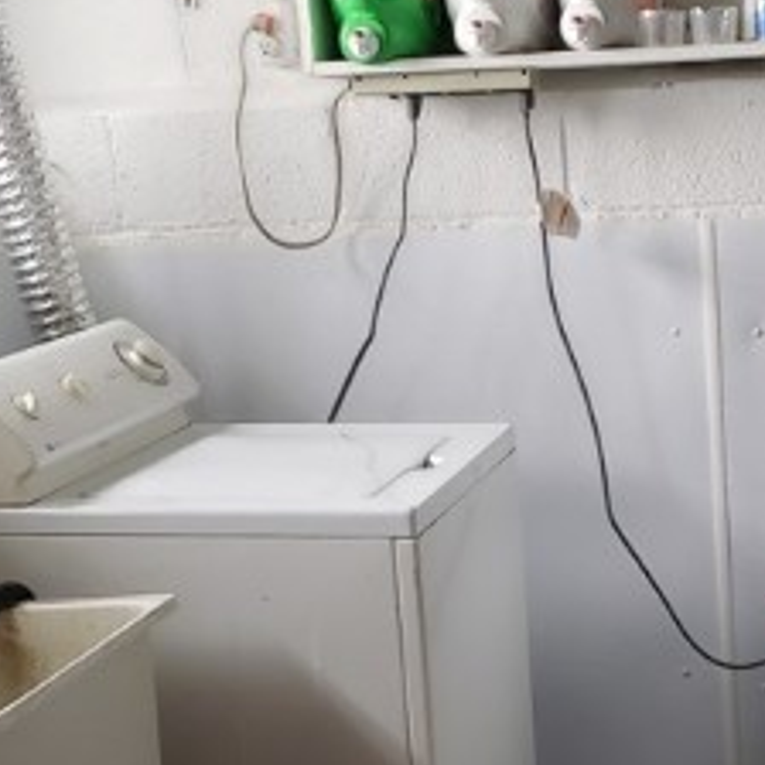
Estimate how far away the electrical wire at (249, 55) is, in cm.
339.1
